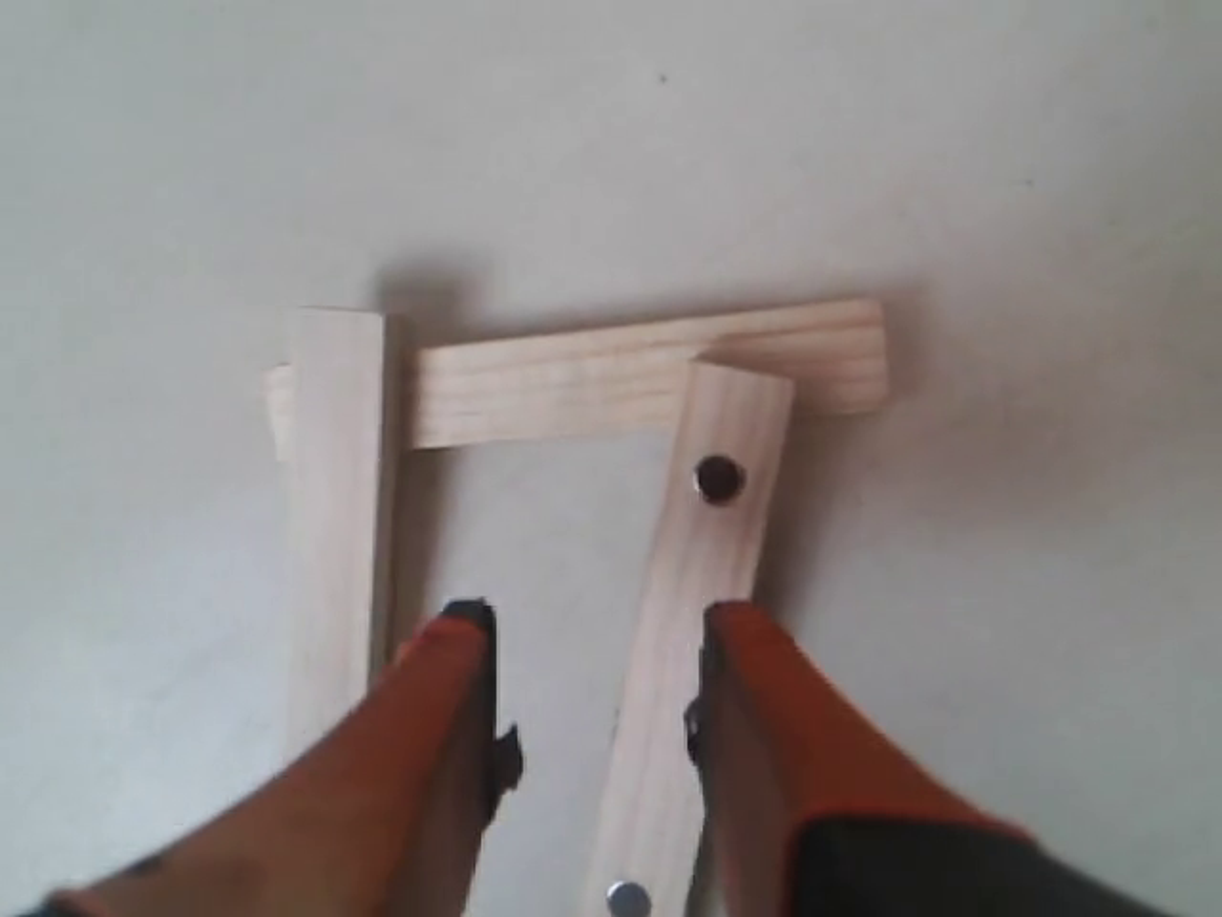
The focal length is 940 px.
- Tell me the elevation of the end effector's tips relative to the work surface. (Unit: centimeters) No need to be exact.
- ~4 cm.
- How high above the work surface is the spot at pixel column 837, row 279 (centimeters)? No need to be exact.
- ~0 cm.
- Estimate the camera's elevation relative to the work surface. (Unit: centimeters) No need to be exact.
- ~16 cm.
